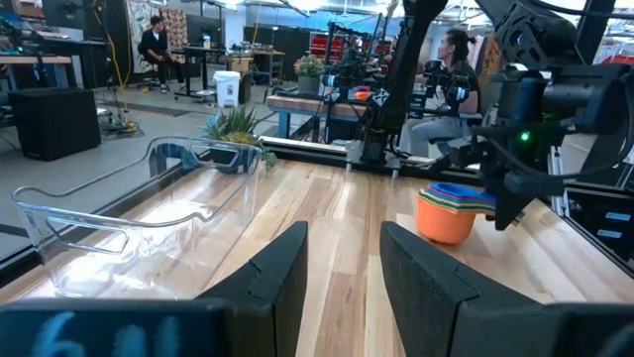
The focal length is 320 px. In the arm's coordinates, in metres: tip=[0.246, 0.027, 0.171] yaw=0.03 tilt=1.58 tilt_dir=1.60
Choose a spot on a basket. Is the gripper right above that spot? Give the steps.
Basket: at (168, 229)
Where the gripper would land: below the image
Gap right in the image ≈ -0.132 m
Gap up in the image ≈ 0.145 m
Image right, in the arm's axes = (cos(yaw), sin(yaw)) = (cos(0.03), sin(0.03)) = (1.000, 0.030)
Image up, in the arm's axes = (-sin(yaw), cos(yaw)) = (-0.030, 1.000)
Move = gap right · image right + gap up · image up = -0.132 · (1.000, 0.030) + 0.145 · (-0.030, 1.000) = (-0.136, 0.141) m
New position = tip + move = (0.246, 0.027) + (-0.136, 0.141) = (0.110, 0.168) m
Length of the move = √((-0.136)² + 0.141²) = 0.196 m
Lined up (within 0.02 m)? 0.196 ≥ 0.02, so no
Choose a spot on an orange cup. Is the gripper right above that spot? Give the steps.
Orange cup: at (446, 226)
Where the gripper would land: below the image
Gap right in the image ≈ 0.184 m
Gap up in the image ≈ 0.319 m
Image right, in the arm's axes = (cos(yaw), sin(yaw)) = (cos(0.03), sin(0.03)) = (1.000, 0.030)
Image up, in the arm's axes = (-sin(yaw), cos(yaw)) = (-0.030, 1.000)
Move = gap right · image right + gap up · image up = 0.184 · (1.000, 0.030) + 0.319 · (-0.030, 1.000) = (0.174, 0.325) m
New position = tip + move = (0.246, 0.027) + (0.174, 0.325) = (0.420, 0.352) m
Length of the move = √(0.174² + 0.325²) = 0.369 m
Lined up (within 0.02 m)? 0.369 ≥ 0.02, so no
